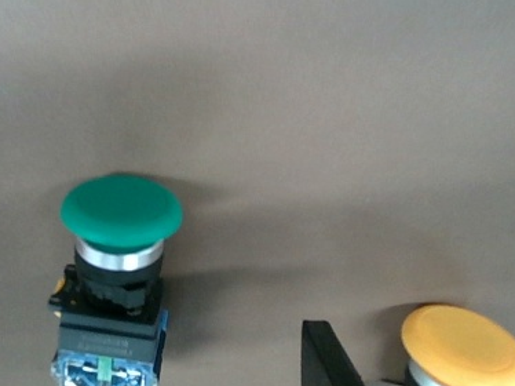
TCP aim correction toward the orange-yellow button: right: 10.2 cm; down: 1.0 cm
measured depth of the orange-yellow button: 17.1 cm
